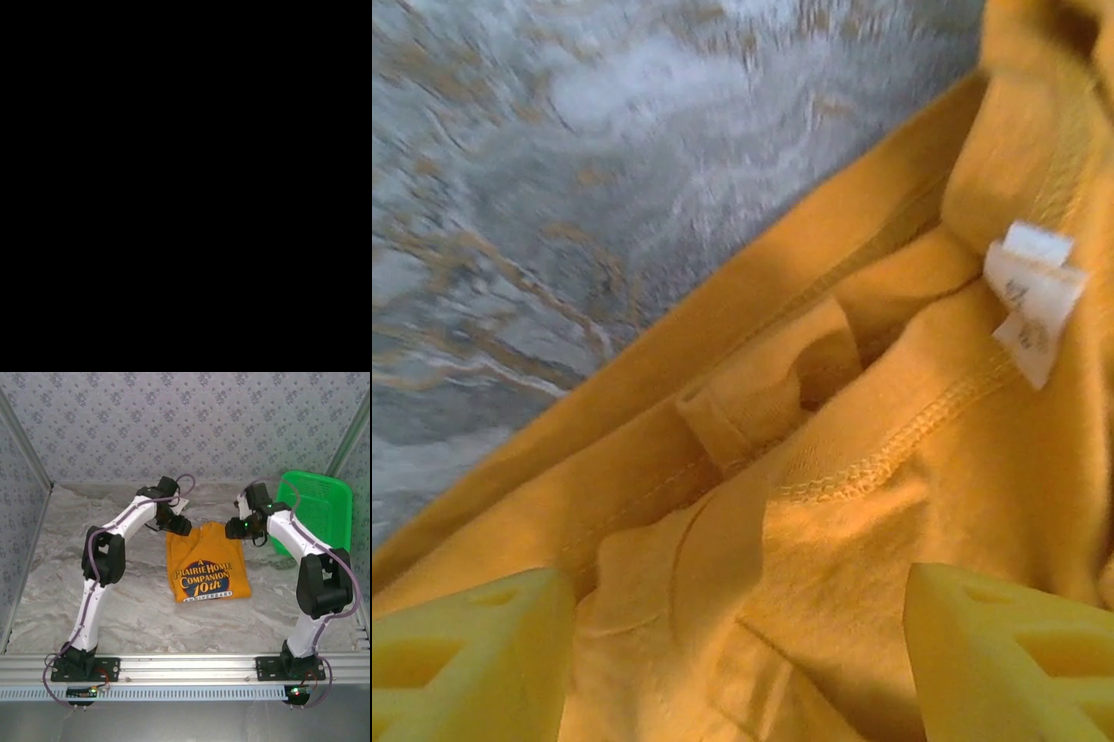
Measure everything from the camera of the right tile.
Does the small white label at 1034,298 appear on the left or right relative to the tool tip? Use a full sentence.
Relative to the end effector, the small white label at 1034,298 falls on the right.
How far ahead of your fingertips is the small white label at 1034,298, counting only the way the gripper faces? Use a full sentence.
The forward offset of the small white label at 1034,298 from the gripper's fingertips along the tool axis is 3.6 cm.
